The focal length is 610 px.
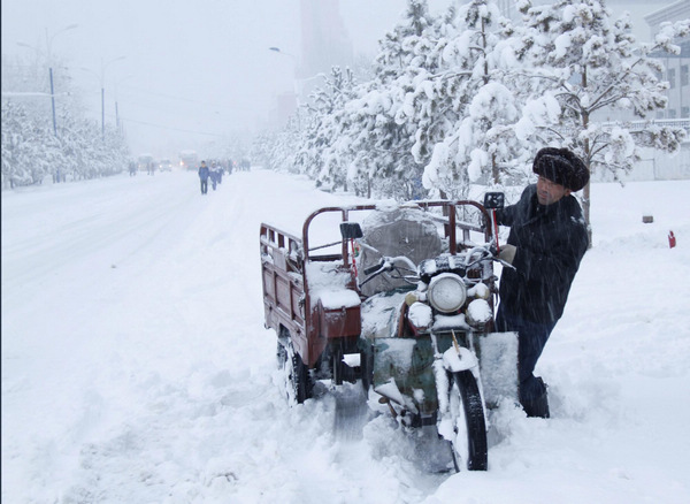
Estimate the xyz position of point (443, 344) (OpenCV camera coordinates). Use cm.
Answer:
(62, 59, 386)

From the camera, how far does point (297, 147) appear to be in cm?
5034

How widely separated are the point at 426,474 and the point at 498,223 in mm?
2051

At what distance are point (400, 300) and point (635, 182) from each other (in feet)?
90.2

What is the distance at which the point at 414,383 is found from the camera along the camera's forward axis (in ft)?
12.9

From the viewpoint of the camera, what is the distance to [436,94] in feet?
45.2

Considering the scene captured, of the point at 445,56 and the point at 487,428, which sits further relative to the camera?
the point at 445,56

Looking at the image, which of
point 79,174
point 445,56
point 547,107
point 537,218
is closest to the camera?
point 537,218

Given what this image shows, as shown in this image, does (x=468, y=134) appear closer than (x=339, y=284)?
No

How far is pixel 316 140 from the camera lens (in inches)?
1508

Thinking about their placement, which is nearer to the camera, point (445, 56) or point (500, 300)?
point (500, 300)

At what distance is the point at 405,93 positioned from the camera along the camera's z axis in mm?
16250

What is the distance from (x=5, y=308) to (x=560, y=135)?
12446 mm

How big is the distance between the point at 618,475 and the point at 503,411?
89 centimetres

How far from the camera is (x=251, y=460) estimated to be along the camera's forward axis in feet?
12.8

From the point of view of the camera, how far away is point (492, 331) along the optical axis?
432 cm

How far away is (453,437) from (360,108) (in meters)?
15.4

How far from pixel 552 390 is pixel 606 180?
28.6m

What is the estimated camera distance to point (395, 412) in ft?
14.5

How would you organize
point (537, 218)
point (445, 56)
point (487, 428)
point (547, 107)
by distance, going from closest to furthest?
point (487, 428), point (537, 218), point (547, 107), point (445, 56)

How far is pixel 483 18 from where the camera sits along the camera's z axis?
13.3m

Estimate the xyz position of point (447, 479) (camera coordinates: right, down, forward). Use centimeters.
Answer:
(59, 131, 352)

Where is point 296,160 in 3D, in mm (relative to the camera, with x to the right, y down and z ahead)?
(-3591, -6718, 44844)
